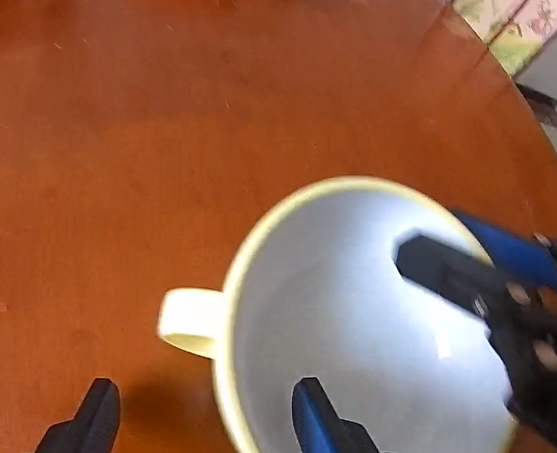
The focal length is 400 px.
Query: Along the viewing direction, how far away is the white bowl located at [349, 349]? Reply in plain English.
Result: Depth: 0.143 m.
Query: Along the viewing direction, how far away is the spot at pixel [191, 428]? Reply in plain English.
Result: Depth: 0.119 m.
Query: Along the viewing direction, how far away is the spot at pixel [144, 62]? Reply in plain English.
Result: Depth: 0.190 m.
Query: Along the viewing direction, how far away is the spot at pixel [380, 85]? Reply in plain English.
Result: Depth: 0.246 m.
